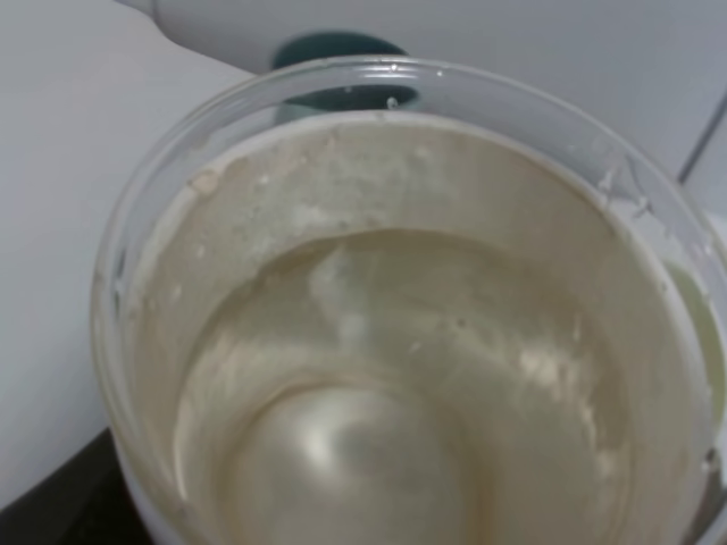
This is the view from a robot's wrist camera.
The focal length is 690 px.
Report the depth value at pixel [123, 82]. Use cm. roughly 50.3 cm
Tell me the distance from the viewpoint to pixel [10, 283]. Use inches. roughly 13.9 in
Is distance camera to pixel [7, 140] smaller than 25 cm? no
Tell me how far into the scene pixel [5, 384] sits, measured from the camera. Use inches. roughly 12.3 in
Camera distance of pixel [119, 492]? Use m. roughly 0.091 m
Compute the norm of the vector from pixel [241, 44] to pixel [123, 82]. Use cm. roughly 9.6 cm
